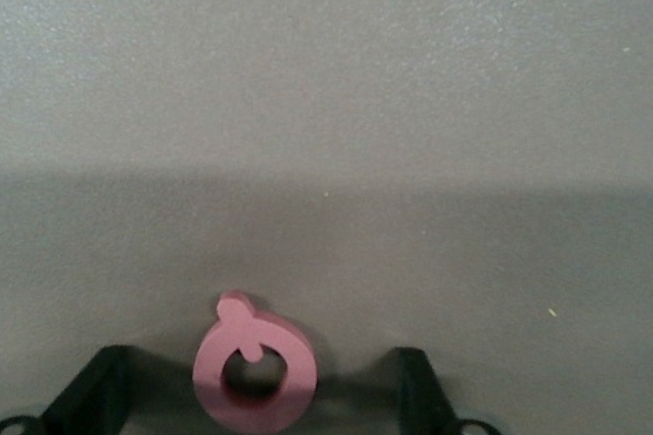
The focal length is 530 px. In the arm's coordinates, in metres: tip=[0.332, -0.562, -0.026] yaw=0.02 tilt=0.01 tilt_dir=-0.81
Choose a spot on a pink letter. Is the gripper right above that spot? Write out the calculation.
Pink letter: at (257, 371)
Going straight down, the gripper lands at: (264, 380)
Offset right in the image ≈ -0.001 m
Offset up in the image ≈ 0.011 m
Image right, in the arm's axes = (cos(yaw), sin(yaw)) = (cos(0.02), sin(0.02)) = (1.000, 0.020)
Image up, in the arm's axes = (-sin(yaw), cos(yaw)) = (-0.020, 1.000)
Move = offset right × image right + offset up × image up = -0.001 × (1.000, 0.020) + 0.011 × (-0.020, 1.000) = (-0.001, 0.011) m
Target = tip + move = (0.332, -0.562) + (-0.001, 0.011) = (0.331, -0.551) m
Distance to move = √((-0.001)² + 0.011²) = 0.011 m
Lined up (within 0.02 m)? 0.011 < 0.02, so yes
